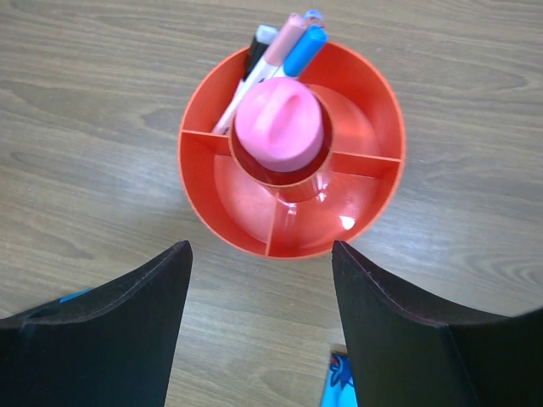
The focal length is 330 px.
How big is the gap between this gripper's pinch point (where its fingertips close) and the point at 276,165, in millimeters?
47

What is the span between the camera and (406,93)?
30.1cm

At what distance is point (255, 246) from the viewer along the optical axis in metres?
0.242

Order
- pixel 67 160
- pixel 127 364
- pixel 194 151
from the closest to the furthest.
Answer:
1. pixel 127 364
2. pixel 194 151
3. pixel 67 160

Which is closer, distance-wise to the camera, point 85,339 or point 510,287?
point 85,339

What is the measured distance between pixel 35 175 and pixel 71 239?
84 mm

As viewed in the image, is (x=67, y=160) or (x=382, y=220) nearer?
(x=382, y=220)

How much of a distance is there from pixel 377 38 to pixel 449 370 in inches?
12.61

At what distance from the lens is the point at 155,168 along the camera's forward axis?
333 mm

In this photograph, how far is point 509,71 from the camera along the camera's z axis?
0.948ft

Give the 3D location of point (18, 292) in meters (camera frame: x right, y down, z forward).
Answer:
(-0.269, 0.091, 0.347)

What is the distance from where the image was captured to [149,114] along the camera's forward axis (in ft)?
1.110

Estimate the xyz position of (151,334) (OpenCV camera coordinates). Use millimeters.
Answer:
(-37, 39, 100)

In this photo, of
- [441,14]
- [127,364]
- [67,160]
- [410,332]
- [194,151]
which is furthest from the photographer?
[67,160]

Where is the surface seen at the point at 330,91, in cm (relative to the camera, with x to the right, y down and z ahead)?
(4.8, -9.5, 27.9)

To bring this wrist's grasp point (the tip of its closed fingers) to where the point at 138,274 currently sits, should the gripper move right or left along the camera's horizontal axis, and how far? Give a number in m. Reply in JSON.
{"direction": "left", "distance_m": 0.036}

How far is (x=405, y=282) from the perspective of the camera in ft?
0.312

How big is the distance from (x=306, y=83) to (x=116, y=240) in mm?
238

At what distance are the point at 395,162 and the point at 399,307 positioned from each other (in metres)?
0.149

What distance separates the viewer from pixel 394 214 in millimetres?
295

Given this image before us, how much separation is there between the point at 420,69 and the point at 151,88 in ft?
0.861

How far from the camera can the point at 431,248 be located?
0.944 ft

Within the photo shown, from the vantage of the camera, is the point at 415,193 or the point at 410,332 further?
the point at 415,193

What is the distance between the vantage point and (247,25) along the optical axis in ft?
1.082

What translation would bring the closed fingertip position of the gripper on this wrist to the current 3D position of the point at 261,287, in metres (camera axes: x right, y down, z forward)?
(-0.005, 0.056, 0.159)

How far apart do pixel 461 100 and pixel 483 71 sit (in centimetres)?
3.2

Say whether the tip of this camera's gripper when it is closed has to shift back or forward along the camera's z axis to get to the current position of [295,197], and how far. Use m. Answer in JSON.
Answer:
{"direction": "forward", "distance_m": 0.091}
